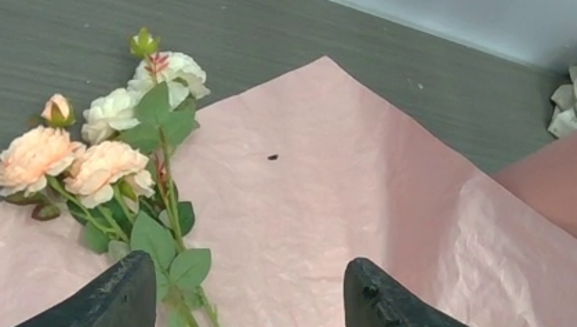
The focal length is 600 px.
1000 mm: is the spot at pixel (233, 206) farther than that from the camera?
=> No
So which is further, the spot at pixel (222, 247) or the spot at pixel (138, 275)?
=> spot at pixel (222, 247)
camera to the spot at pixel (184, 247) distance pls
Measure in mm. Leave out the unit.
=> 534
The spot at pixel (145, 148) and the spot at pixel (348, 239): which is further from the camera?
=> spot at pixel (348, 239)
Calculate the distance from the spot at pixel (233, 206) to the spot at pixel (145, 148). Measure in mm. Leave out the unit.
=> 110
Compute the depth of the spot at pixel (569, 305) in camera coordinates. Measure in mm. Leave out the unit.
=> 481
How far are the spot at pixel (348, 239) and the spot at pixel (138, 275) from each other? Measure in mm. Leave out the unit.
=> 520
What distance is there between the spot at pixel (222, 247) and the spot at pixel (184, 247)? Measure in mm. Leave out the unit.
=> 45
